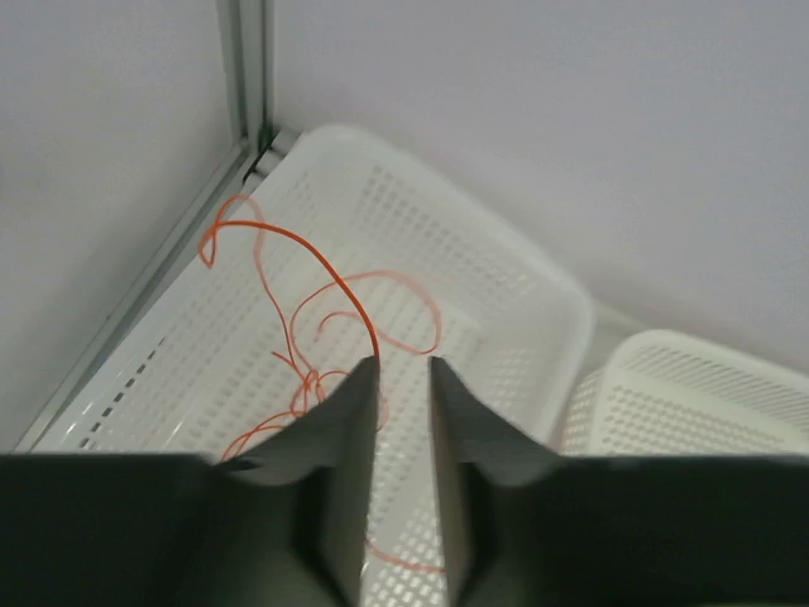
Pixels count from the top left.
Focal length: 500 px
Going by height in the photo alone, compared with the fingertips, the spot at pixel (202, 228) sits higher.
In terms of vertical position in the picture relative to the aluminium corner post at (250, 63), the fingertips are further down.
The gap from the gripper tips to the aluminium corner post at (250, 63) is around 36.3 centimeters.
